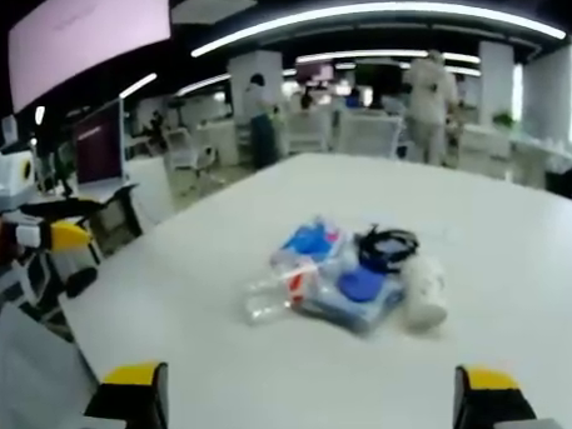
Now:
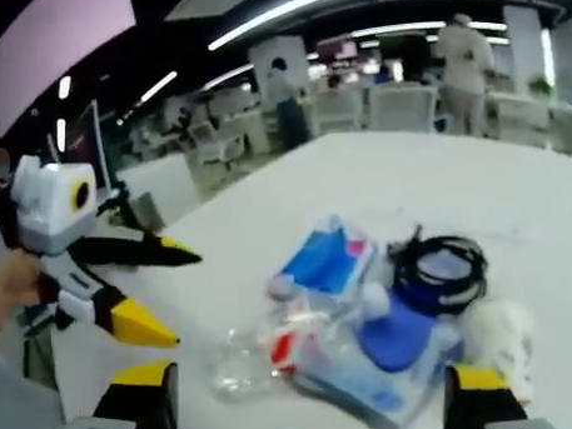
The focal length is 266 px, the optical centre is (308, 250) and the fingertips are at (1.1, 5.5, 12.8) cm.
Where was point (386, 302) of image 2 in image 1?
[356, 261]
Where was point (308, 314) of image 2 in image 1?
[310, 266]
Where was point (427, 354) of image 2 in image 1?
[381, 293]
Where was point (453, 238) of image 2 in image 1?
[398, 231]
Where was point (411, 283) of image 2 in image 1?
[370, 255]
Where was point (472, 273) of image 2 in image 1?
[409, 250]
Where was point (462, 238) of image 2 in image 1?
[404, 231]
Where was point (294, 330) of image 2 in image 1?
[305, 271]
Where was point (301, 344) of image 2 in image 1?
[307, 281]
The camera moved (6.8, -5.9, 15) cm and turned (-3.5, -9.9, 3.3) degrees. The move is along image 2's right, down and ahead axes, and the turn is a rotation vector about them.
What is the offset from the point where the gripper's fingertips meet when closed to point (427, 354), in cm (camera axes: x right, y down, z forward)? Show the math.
Same point in image 1: (381, 293)
Lens distortion: too large to triangulate
Estimated depth ≈ 20.5 cm
Right of the camera ≈ 10.5 cm
Down from the camera ≈ 9.2 cm
From the fingertips = (right, down, depth) - fingertips = (10.5, 9.2, 20.5) - (1.1, 5.5, 12.8) = (9.4, 3.7, 7.7) cm
Is that point where the fingertips would close? no
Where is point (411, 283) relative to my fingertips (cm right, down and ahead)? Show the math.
Same point in image 1: (370, 255)
Lens distortion: small
Without the rotation = (370, 255) rotated by (3.5, 9.9, -3.3) degrees = (421, 233)
Disparity in y = 233 - 283 = -50 px
Pixels from centre = 233 - 250 = -17 px
Depth = (focal length * move down - pixels from centre * move ahead) / disparity = (266 * (-5.9) - (-17) * 15) / (-50) = (-1569.4 - (-255)) / (-50) = -1314.4 / (-50) = 26.3 cm
Right of the camera ≈ 10.9 cm
Down from the camera ≈ 3.4 cm
From the fingertips = (right, down, depth) - fingertips = (10.9, 3.4, 26.3) - (1.1, 5.5, 12.8) = (9.8, -2.1, 13.5) cm
Is that point where the fingertips would close? no
